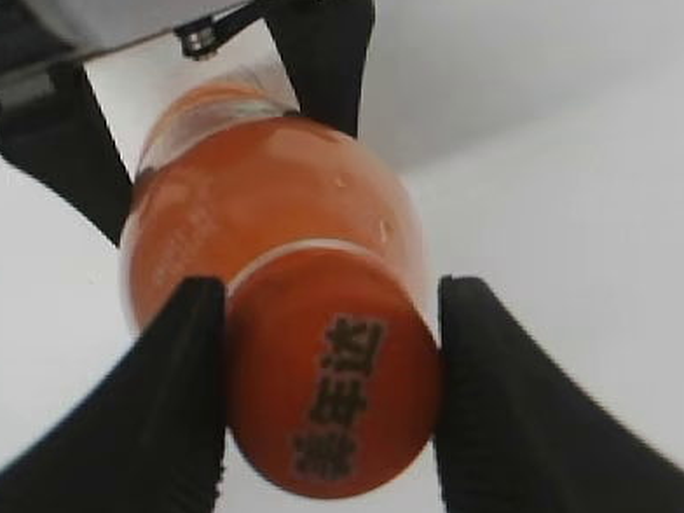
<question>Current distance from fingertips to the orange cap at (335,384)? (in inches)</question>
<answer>0.5 in</answer>
